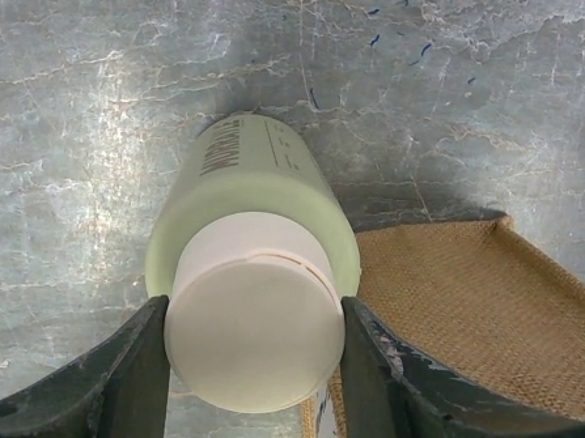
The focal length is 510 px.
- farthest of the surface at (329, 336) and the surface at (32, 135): surface at (32, 135)
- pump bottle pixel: not found
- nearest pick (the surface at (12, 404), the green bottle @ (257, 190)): surface at (12, 404)
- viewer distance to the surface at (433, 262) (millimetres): 270
